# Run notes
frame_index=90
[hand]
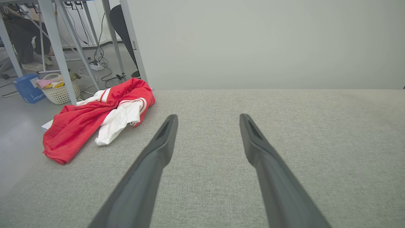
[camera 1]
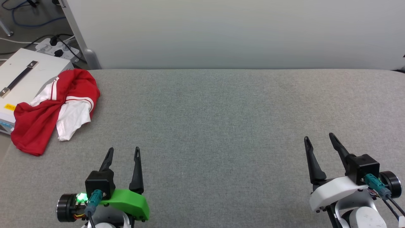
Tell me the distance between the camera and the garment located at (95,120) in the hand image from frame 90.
31.0 centimetres
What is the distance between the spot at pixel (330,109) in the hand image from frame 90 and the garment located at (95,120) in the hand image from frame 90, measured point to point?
49.2 centimetres
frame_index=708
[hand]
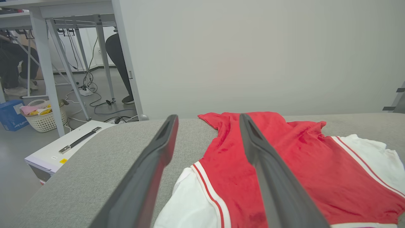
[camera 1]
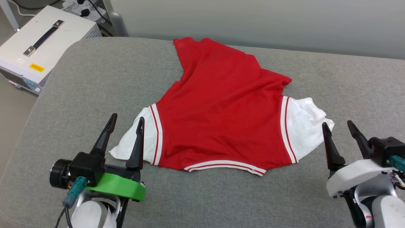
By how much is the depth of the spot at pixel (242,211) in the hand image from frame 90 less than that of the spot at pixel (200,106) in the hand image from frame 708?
48.9 centimetres
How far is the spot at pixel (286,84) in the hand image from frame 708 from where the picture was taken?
61.1 centimetres
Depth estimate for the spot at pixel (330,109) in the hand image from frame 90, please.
32.1 centimetres
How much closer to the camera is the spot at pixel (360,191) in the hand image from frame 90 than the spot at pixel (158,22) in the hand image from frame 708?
34.9 centimetres
